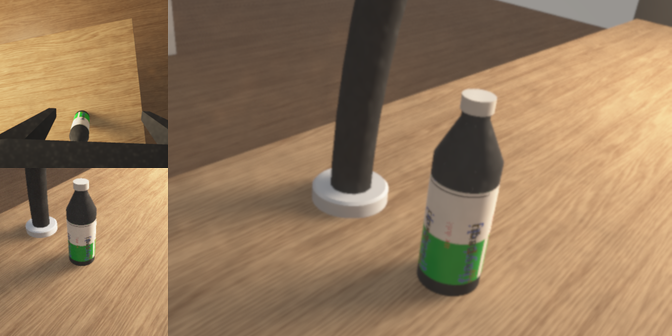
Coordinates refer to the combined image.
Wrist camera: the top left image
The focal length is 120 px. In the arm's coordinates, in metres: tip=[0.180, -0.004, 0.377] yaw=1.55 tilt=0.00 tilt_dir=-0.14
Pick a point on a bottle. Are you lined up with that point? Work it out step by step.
Bottle: at (80, 127)
Going straight down, the gripper lands at: (92, 74)
Error right in the image: about -0.037 m
Error up in the image: about -0.154 m
Image right, in the arm's axes = (cos(yaw), sin(yaw)) = (cos(1.55), sin(1.55)) = (0.021, 1.000)
Image up, in the arm's axes = (-sin(yaw), cos(yaw)) = (-1.000, 0.021)
Move = error right * image right + error up * image up = -0.037 * (0.021, 1.000) + (-0.154) * (-1.000, 0.021) = (0.153, -0.040) m
Target = tip + move = (0.180, -0.004) + (0.153, -0.040) = (0.333, -0.044) m
Distance to move = sqrt(0.153^2 + (-0.040)^2) = 0.158 m
Lined up (within 0.02 m)? 0.158 >= 0.02, so no
